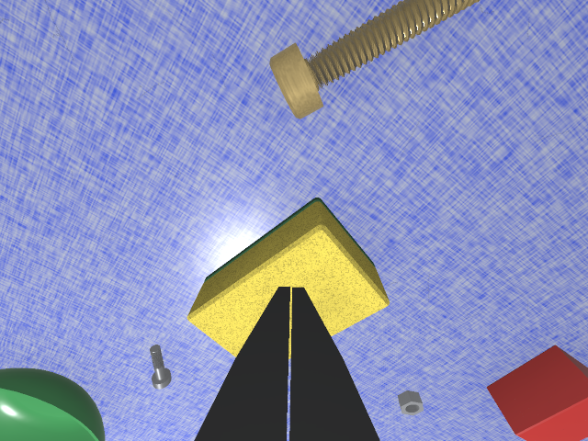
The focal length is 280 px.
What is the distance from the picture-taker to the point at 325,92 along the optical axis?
15.0 cm

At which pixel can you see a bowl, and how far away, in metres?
(41, 417), 0.281 metres

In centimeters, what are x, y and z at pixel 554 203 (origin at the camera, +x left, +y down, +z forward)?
(-16.3, -1.1, 17.5)

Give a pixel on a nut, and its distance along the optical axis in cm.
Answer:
(408, 400), 25.1 cm

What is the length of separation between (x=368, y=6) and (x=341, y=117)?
0.05 meters

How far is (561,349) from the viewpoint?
0.23 metres

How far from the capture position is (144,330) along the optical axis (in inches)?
9.08

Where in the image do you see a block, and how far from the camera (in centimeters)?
(545,398), 21.6 centimeters

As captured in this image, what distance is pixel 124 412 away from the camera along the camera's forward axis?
0.28m

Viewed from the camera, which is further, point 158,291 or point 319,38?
point 158,291

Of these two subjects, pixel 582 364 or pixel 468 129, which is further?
pixel 582 364

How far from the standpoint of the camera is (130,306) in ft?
0.72

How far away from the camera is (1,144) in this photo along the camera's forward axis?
16.5cm

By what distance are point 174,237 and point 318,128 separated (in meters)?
0.12

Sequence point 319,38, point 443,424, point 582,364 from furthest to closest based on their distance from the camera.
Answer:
point 443,424 → point 582,364 → point 319,38

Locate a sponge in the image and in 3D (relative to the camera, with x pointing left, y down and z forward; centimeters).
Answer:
(290, 262), at (0.2, 2.2, 14.9)

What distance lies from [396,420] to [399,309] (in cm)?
14.7

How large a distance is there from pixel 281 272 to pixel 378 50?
116 millimetres

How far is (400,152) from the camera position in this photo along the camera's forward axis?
0.16 meters

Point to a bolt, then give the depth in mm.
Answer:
(355,50), 122 mm

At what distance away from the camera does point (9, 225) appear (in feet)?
0.62

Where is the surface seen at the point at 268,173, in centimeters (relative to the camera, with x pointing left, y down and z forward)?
(1.5, -2.9, 17.0)
